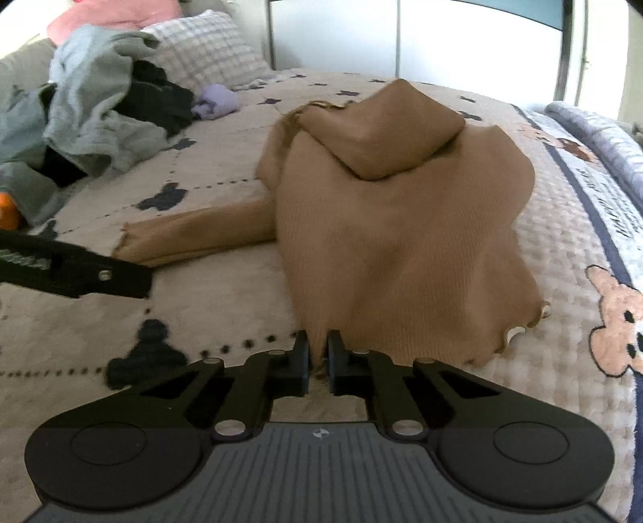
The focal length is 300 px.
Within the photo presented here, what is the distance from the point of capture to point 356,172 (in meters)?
0.244

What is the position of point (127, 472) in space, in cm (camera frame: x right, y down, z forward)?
(-3.5, 3.6, 3.6)

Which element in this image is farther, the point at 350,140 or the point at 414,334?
the point at 350,140

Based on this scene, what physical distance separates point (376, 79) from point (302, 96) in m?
0.385

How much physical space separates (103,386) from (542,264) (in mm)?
350

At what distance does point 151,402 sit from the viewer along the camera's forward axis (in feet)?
0.194

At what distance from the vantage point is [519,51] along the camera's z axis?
0.935 metres

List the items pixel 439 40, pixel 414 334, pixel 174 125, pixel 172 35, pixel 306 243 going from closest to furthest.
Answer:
pixel 414 334 < pixel 306 243 < pixel 174 125 < pixel 172 35 < pixel 439 40

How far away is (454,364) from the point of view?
138mm

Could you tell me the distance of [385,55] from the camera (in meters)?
1.280

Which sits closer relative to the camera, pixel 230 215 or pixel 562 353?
pixel 562 353

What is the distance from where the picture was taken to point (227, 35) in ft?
2.395

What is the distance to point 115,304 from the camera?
192 millimetres

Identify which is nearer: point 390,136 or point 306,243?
point 306,243

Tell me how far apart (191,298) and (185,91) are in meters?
0.644

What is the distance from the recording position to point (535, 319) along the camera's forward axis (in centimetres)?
16.5

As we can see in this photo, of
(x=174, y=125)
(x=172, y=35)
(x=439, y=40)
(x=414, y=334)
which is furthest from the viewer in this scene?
(x=439, y=40)

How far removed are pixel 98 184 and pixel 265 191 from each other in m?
0.312

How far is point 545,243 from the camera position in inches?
9.20

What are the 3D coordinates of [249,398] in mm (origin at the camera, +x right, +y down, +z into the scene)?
(-18, 31, 67)

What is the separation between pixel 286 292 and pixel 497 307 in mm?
140

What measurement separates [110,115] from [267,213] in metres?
0.333

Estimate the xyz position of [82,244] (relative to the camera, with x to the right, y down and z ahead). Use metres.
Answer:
(-0.263, -0.029, 0.255)
